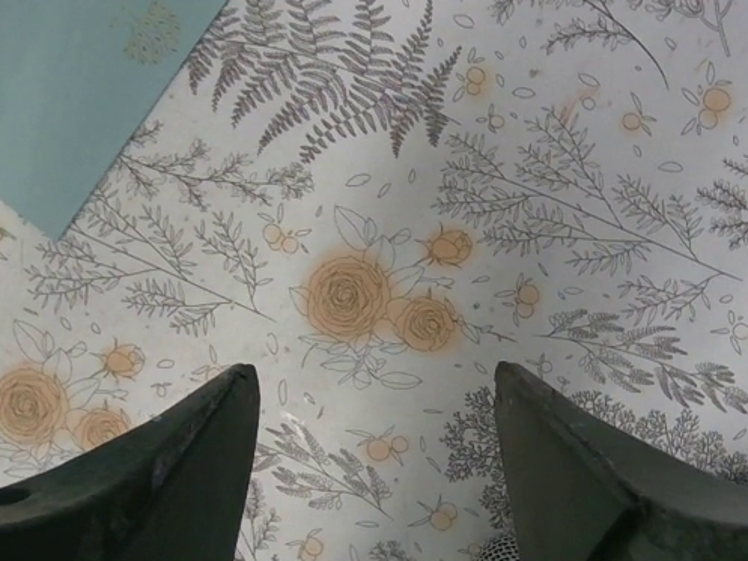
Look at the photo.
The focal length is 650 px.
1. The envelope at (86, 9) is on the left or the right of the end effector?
Left
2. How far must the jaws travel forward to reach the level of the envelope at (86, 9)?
~231 millimeters
